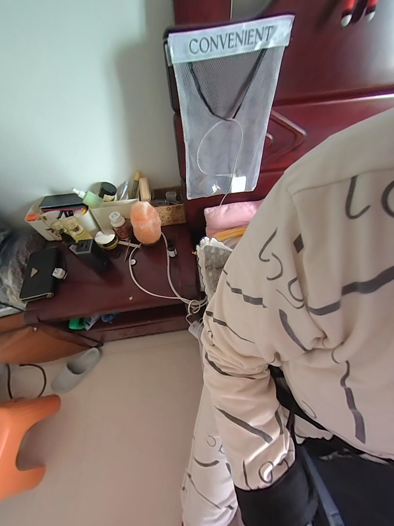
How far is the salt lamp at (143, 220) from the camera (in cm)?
67.7
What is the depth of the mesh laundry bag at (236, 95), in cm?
49.3
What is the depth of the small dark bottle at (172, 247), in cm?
68.9
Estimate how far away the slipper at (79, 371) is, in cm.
96.5
